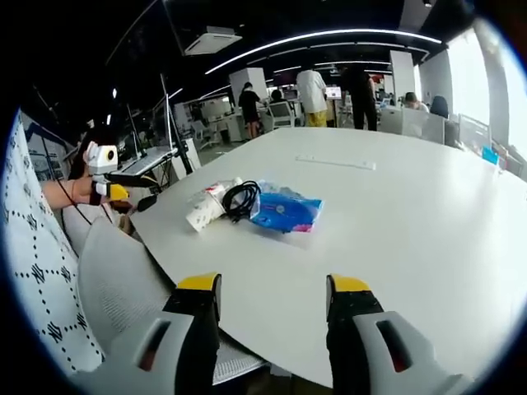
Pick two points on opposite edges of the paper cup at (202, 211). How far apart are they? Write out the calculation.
True size: about 5.8 cm
Edges: (194, 203), (212, 221)
Apparent size = sqrt((212 - 194)^2 + (221 - 203)^2) = 25 px
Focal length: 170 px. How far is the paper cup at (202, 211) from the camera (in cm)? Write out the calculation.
Distance = focal length * true size / apparent size = 170 * 5.8 / 25 = 39.4 cm
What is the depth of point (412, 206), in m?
0.319
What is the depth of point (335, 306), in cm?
7.3
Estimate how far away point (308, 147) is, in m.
0.761
